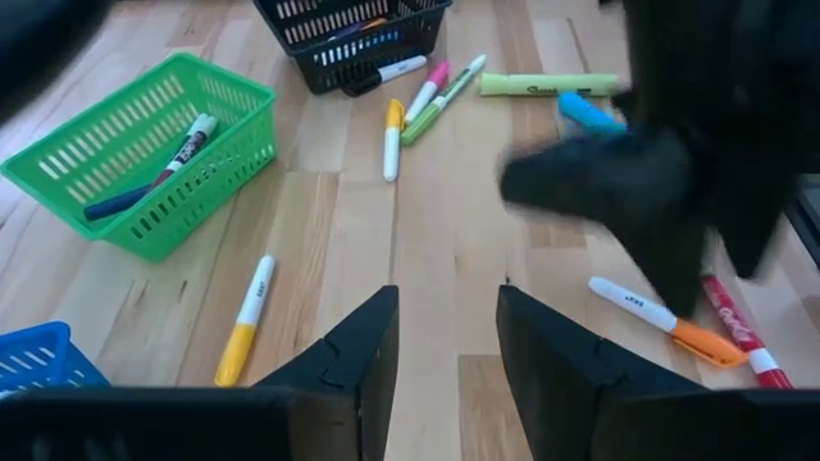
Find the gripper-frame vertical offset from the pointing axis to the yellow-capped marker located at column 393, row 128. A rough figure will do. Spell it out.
Up by two centimetres.
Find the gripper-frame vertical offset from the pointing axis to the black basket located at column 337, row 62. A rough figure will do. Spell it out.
Up by seven centimetres.
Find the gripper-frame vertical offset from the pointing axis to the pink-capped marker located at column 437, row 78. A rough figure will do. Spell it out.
Up by six centimetres.
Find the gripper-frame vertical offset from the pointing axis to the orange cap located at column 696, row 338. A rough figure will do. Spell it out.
Down by eight centimetres.
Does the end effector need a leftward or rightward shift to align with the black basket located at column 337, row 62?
Left.
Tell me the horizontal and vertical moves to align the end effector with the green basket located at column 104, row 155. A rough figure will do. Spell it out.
Left by twenty-five centimetres; up by one centimetre.
